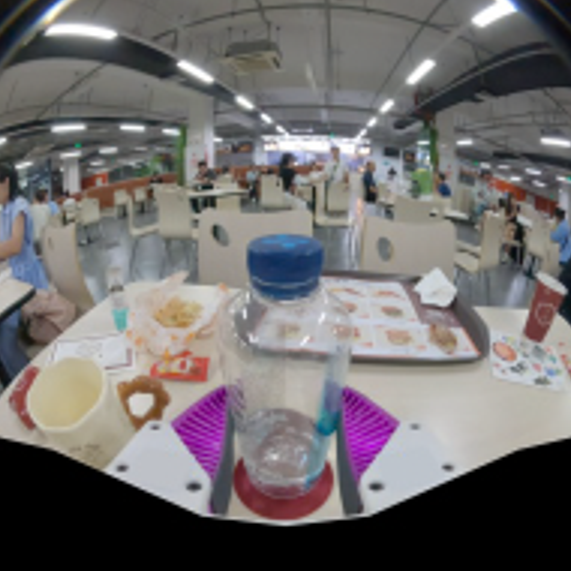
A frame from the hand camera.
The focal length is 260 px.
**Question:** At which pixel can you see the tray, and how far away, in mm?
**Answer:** (407, 323), 409 mm

